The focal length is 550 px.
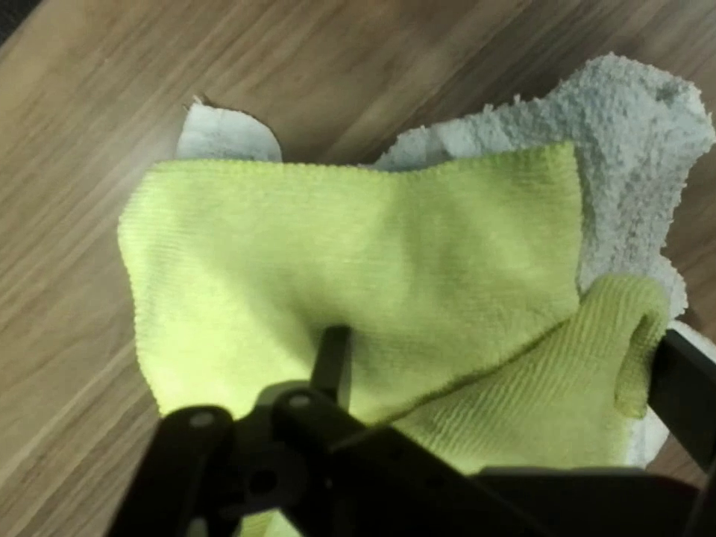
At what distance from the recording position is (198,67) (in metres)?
0.207

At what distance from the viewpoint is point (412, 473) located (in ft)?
0.282

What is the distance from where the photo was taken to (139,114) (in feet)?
0.695

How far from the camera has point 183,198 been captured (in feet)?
0.557

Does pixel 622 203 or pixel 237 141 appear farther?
pixel 237 141

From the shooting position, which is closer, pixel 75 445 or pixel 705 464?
pixel 705 464

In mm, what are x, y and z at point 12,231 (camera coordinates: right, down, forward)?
(-134, -14, 224)

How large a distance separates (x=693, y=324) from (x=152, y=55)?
0.236 m

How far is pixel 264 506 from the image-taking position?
4.56 inches

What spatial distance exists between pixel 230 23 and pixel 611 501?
194 mm

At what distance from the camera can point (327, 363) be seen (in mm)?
135

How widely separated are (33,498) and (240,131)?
18.4 cm

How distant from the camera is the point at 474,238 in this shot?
15.1 cm

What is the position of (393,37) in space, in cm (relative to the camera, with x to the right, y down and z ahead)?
(1.3, -8.5, 20.1)

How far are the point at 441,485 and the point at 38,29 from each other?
0.707ft

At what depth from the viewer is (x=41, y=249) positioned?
22.4cm

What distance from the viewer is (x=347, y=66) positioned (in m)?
0.204

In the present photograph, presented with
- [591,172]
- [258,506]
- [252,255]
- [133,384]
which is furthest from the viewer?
[133,384]

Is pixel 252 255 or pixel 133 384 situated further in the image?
pixel 133 384

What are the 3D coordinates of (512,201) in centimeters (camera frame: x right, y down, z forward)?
(4.2, -1.8, 14.8)

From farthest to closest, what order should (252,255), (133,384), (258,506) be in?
(133,384) → (252,255) → (258,506)
